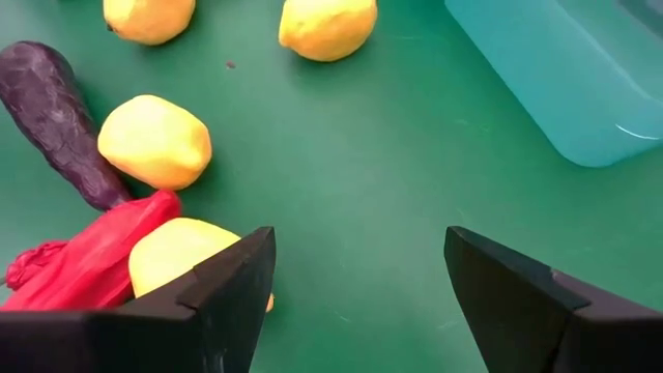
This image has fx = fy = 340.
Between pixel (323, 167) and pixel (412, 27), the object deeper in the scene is pixel (412, 27).
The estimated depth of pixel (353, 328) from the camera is 18.5 cm.
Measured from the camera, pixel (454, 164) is 21.9 cm away.
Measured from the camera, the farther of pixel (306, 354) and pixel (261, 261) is pixel (306, 354).
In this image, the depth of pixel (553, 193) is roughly 20.6 cm.
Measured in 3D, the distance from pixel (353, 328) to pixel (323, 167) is 10.1 cm.
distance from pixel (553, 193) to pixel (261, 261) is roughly 19.5 cm
